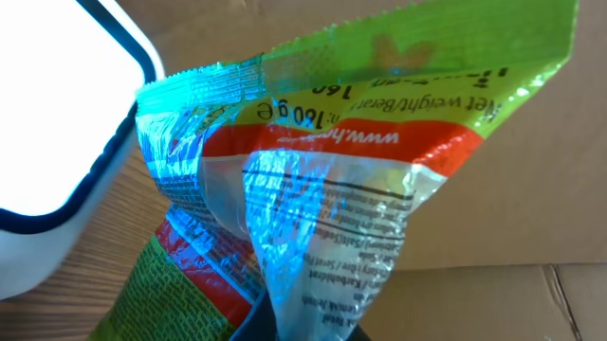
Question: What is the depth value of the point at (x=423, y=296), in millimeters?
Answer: 691 millimeters from the camera.

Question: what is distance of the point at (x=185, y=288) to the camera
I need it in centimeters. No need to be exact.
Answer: The depth is 10 centimeters.

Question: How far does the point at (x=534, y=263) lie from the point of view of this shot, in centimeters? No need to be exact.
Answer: About 64 centimeters from the camera.

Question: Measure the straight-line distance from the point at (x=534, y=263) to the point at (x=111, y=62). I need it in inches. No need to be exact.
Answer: The distance is about 32 inches.

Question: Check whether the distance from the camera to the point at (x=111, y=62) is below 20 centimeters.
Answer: Yes.

